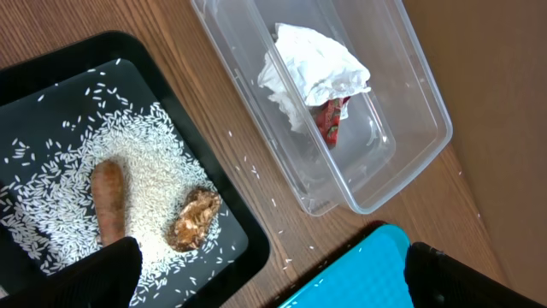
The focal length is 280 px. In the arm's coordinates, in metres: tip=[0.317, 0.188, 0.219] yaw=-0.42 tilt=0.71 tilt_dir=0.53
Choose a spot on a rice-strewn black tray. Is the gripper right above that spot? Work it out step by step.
Rice-strewn black tray: at (40, 77)
Where the gripper would land: (182, 206)
Error right in the picture ≈ -0.123 m
Error up in the picture ≈ 0.113 m
Picture right, in the arm's axes = (cos(yaw), sin(yaw)) = (cos(-0.42), sin(-0.42)) = (0.913, -0.408)
Picture up, in the arm's axes = (-sin(yaw), cos(yaw)) = (0.408, 0.913)
Move = error right × picture right + error up × picture up = -0.123 × (0.913, -0.408) + 0.113 × (0.408, 0.913) = (-0.066, 0.153) m
Target = tip + move = (0.317, 0.188) + (-0.066, 0.153) = (0.251, 0.341) m
Distance to move = √((-0.066)² + 0.153²) = 0.167 m
Lined up (within 0.02 m)? 0.167 ≥ 0.02, so no
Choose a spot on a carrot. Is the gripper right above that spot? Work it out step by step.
Carrot: at (107, 175)
Where the gripper would land: (182, 206)
Error right in the picture ≈ -0.068 m
Error up in the picture ≈ 0.029 m
Picture right, in the arm's axes = (cos(yaw), sin(yaw)) = (cos(-0.42), sin(-0.42)) = (0.913, -0.408)
Picture up, in the arm's axes = (-sin(yaw), cos(yaw)) = (0.408, 0.913)
Move = error right × picture right + error up × picture up = -0.068 × (0.913, -0.408) + 0.029 × (0.408, 0.913) = (-0.050, 0.054) m
Target = tip + move = (0.317, 0.188) + (-0.050, 0.054) = (0.267, 0.242) m
Distance to move = √((-0.050)² + 0.054²) = 0.074 m
Lined up (within 0.02 m)? 0.074 ≥ 0.02, so no
